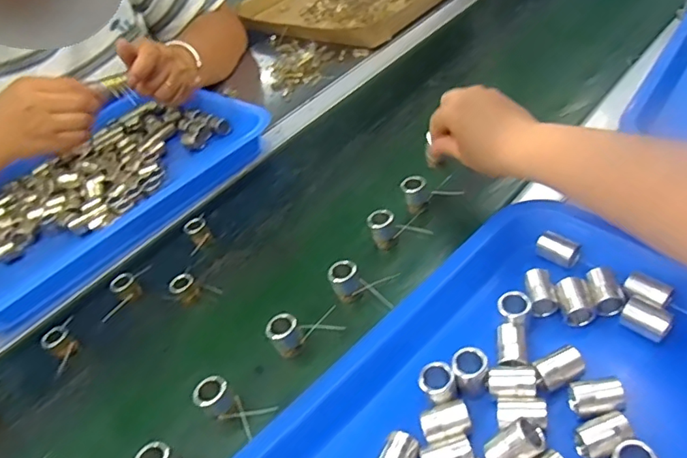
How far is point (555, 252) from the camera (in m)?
0.417
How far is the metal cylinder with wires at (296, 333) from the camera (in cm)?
41.7
